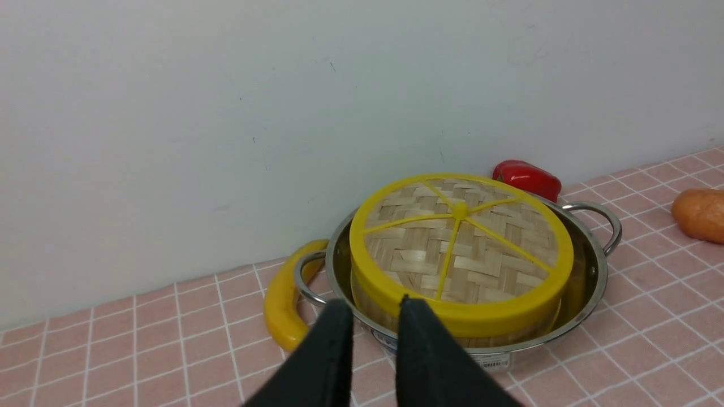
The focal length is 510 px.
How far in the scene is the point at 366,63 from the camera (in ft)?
1.828

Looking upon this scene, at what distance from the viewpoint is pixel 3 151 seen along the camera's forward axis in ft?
1.567

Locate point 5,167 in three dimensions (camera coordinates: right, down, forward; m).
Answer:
(-0.340, -0.040, 0.485)

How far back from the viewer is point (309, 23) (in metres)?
0.514

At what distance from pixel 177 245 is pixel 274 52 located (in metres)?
0.248

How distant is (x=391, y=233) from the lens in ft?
1.663

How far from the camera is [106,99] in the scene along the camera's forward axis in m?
0.484

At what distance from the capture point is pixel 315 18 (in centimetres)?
51.3

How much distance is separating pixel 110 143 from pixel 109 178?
0.130 feet

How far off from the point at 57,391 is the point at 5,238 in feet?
0.538

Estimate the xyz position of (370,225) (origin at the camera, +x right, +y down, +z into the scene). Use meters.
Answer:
(0.006, 0.016, 0.523)

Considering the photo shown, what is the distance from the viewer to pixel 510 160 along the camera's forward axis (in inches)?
26.99

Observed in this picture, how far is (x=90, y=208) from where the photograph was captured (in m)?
0.536

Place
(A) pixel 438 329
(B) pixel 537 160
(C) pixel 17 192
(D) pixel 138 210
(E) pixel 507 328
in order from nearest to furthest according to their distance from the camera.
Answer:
(A) pixel 438 329 → (E) pixel 507 328 → (C) pixel 17 192 → (D) pixel 138 210 → (B) pixel 537 160

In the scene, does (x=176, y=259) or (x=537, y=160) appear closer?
(x=176, y=259)

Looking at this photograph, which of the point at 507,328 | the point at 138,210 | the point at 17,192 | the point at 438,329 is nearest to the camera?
the point at 438,329

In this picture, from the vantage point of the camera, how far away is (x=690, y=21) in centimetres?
67.7

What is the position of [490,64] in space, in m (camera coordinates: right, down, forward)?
(0.151, -0.174, 0.613)

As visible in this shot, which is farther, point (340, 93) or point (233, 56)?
point (340, 93)

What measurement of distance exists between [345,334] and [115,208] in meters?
0.519

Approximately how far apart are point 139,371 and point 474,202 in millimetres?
380

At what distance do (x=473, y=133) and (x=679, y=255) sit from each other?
282 mm

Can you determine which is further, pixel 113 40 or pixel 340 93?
pixel 340 93
